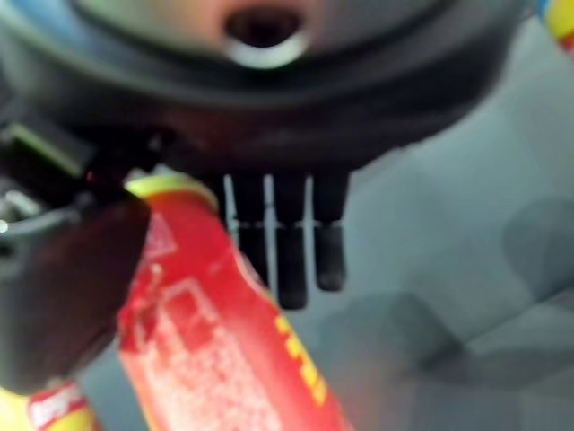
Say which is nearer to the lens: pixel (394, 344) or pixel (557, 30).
Pixel (557, 30).
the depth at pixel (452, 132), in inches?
About 10.1 inches.
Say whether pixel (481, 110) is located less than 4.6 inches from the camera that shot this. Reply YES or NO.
NO.
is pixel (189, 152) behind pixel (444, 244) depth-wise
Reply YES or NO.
NO.
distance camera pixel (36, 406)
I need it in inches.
About 3.5 inches.
